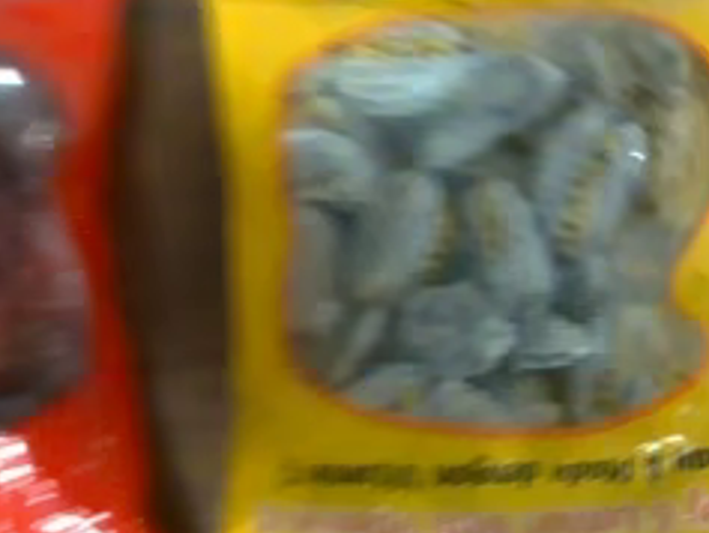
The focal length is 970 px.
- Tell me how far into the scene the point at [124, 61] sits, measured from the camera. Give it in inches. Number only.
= 8.0
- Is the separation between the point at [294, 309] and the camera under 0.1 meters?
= no
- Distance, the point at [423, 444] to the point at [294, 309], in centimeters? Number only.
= 3.2
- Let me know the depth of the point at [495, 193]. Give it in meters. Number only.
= 0.178
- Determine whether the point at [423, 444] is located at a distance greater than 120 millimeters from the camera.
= yes
